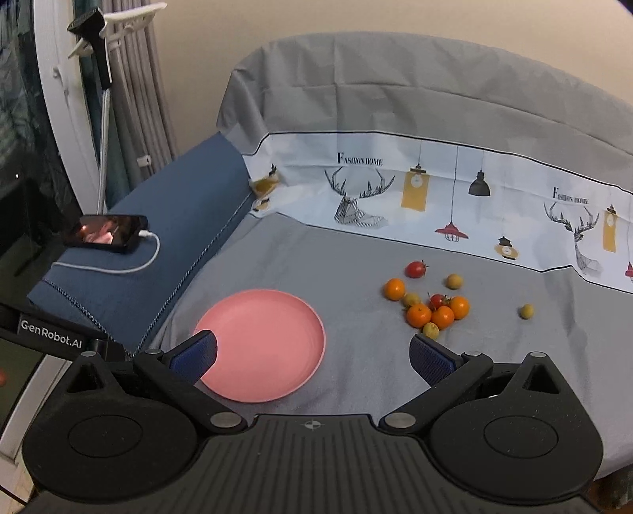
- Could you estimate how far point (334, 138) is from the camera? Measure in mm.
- 696 millimeters
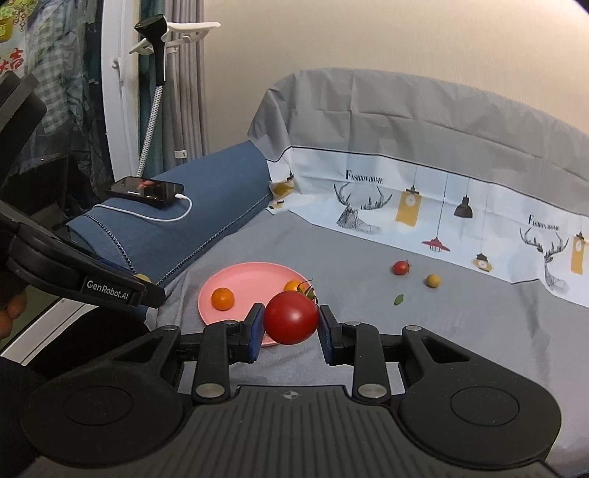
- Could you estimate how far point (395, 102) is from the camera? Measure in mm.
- 678 millimeters
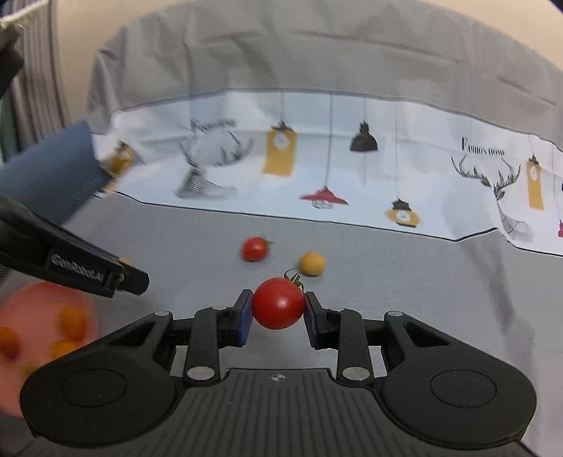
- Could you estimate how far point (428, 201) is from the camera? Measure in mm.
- 424 millimeters
